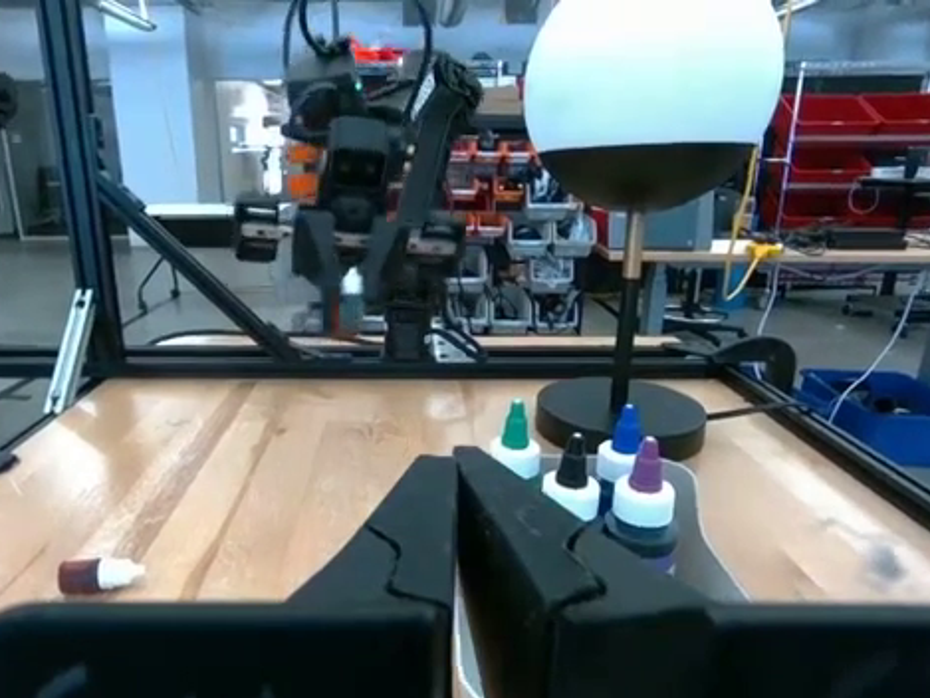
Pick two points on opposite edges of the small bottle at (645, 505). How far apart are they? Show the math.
Real span ~ 2.9 cm
Opposite edges: (613, 505), (675, 505)
Span in pixels = 675 - 613 = 62 px
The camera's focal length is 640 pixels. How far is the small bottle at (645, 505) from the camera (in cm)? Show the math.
Depth = focal length * real span / span in pixels = 640 * 2.9 / 62 = 29.9 cm
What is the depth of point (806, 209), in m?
3.722
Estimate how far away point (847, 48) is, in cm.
417.7
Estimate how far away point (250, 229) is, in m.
0.505
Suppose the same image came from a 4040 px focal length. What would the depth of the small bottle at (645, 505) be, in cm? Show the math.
Depth = focal length * real span / span in pixels = 4040 * 2.9 / 62 = 189.0 cm
